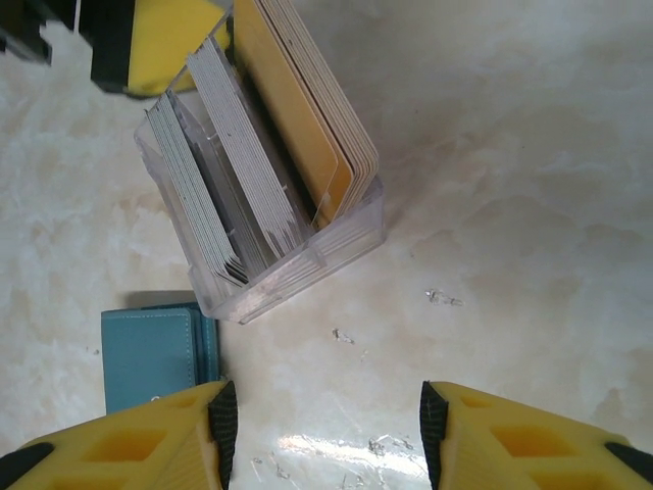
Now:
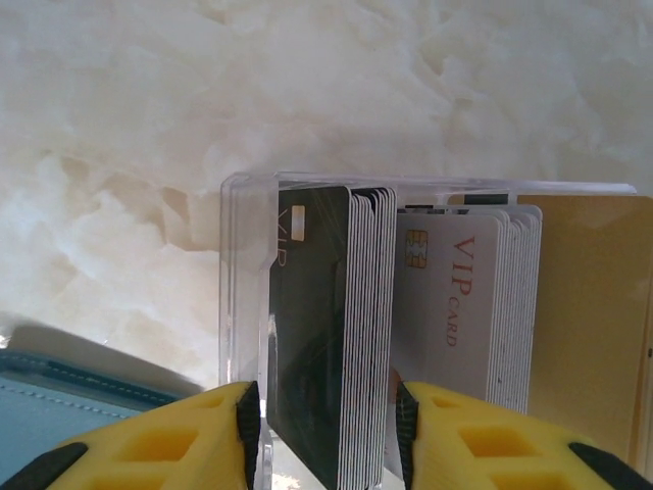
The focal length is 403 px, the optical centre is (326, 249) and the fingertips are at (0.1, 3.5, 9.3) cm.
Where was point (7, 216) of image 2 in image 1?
[110, 244]
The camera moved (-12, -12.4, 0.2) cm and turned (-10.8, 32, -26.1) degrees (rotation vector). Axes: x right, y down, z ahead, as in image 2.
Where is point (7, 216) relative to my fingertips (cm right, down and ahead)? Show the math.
Same point in image 1: (110, 244)
Lens distortion: small
Corrected for the turn = (110, 244) rotated by (10.8, -32, 26.1) degrees = (-320, -124)
Parallax in y = -124 - 216 = -340 px
Pixels from centre = -124 - 249 = -373 px
Depth = (focal length × move down - pixels from centre × move ahead) / parallax = (403 × (-12.4) - (-373) × 0.2) / (-340) = (-4997.2 - (-74.6)) / (-340) = -4922.6 / (-340) = 14.5 cm
Right of the camera ≈ -11.7 cm
Down from the camera ≈ -1.2 cm
Offset = (right, down, depth) - fingertips = (-11.7, -1.2, 14.5) - (0.1, 3.5, 9.3) = (-11.8, -4.7, 5.2) cm
Between the fingers? no
